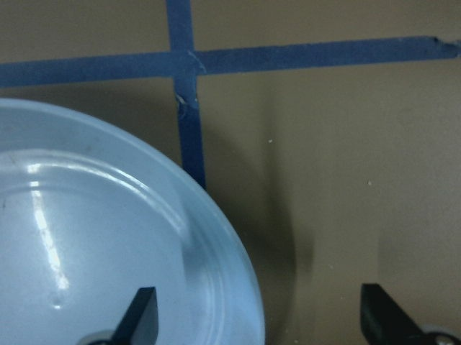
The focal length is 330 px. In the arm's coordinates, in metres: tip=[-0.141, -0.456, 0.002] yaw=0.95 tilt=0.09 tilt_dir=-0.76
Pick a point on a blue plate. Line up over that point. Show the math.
Blue plate: pixel (86, 237)
Spot straight below the gripper: (257, 295)
Error right in the image ≈ -0.080 m
Error up in the image ≈ 0.029 m
Image right, in the arm's axes = (cos(yaw), sin(yaw)) = (cos(0.95), sin(0.95)) = (0.582, 0.813)
Image up, in the arm's axes = (-sin(yaw), cos(yaw)) = (-0.813, 0.582)
Move = error right * image right + error up * image up = -0.080 * (0.582, 0.813) + 0.029 * (-0.813, 0.582) = (-0.070, -0.048) m
New position = tip + move = (-0.141, -0.456) + (-0.070, -0.048) = (-0.211, -0.504) m
Distance to move = sqrt((-0.070)^2 + (-0.048)^2) = 0.085 m
Already lined up (within 0.02 m)? 0.085 >= 0.02, so no
